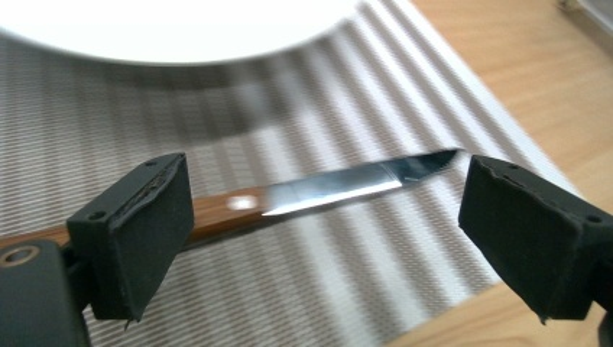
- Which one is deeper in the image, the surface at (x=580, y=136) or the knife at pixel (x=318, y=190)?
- Farther: the surface at (x=580, y=136)
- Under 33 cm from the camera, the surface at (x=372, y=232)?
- yes
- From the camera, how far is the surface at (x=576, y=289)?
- Roughly 6.4 cm from the viewpoint.
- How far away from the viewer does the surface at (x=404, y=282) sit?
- Maybe 12.4 cm.
